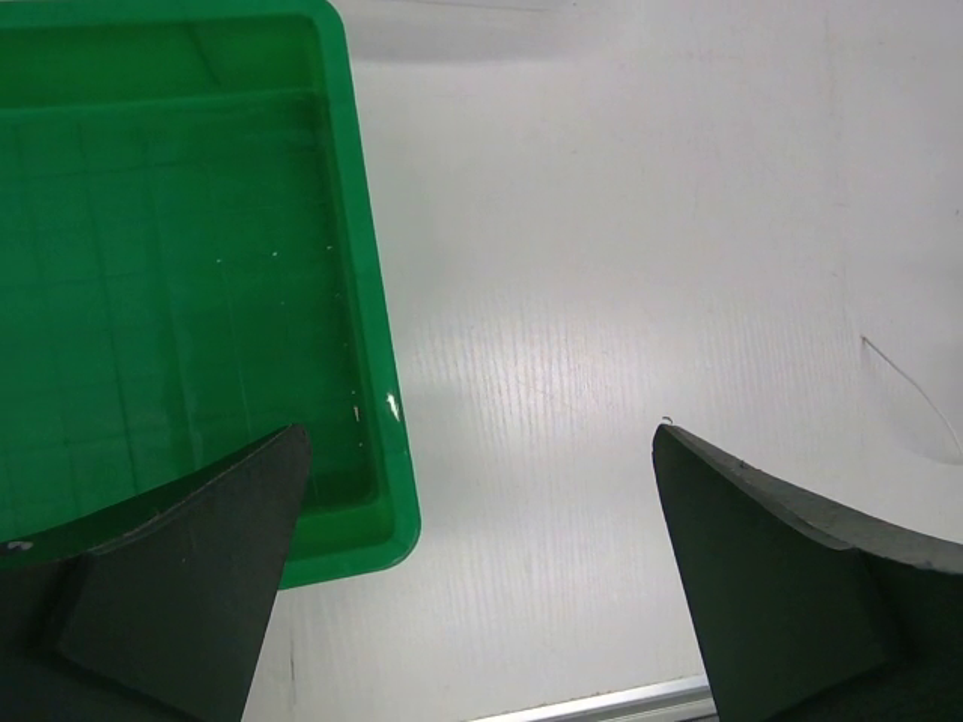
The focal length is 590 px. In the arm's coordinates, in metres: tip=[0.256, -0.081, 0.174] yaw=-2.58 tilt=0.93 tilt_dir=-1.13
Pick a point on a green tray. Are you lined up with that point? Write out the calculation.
Green tray: pixel (191, 297)
Where the gripper would land, going straight down: (433, 413)
Error right in the picture: about -0.120 m
Error up in the picture: about 0.059 m
Picture right, in the arm's axes = (cos(yaw), sin(yaw)) = (cos(-2.58), sin(-2.58)) = (-0.846, -0.533)
Picture up, in the arm's axes = (-sin(yaw), cos(yaw)) = (0.533, -0.846)
Move = error right * picture right + error up * picture up = -0.120 * (-0.846, -0.533) + 0.059 * (0.533, -0.846) = (0.133, 0.014) m
New position = tip + move = (0.256, -0.081) + (0.133, 0.014) = (0.389, -0.067) m
Length of the move = sqrt(0.133^2 + 0.014^2) = 0.134 m
Lined up (within 0.02 m)? 0.134 >= 0.02, so no
